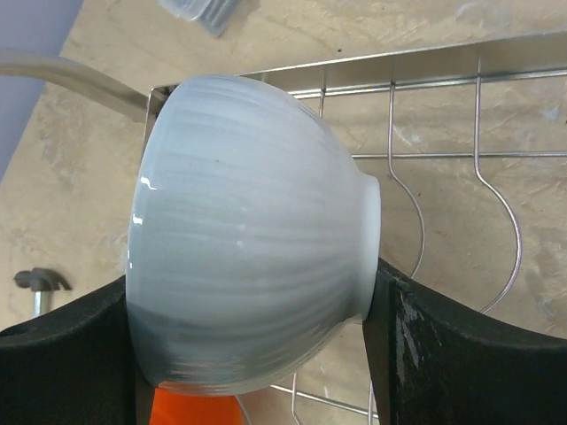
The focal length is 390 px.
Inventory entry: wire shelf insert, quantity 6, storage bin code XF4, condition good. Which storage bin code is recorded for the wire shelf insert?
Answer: XF4
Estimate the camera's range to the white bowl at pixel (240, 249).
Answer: The white bowl at pixel (240, 249) sits about 0.094 m away.
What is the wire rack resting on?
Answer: The wire rack is resting on a beige, mottled surface.
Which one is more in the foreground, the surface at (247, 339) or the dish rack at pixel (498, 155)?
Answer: Going with the surface at (247, 339).
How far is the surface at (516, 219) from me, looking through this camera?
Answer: Around 0.207 m.
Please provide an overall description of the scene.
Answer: A pale, glossy bowl is held on its side between dark gripper fingers above a metal wire rack. The rack stands on a beige, mottled surface, with a bright orange object partly visible below the bowl. A small hammer-like tool lies to the left, and a clear item is near the top edge.
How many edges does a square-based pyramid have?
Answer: Eight edges
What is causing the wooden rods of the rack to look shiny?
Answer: The rods of the rack are not wooden; they appear to be metal wire.
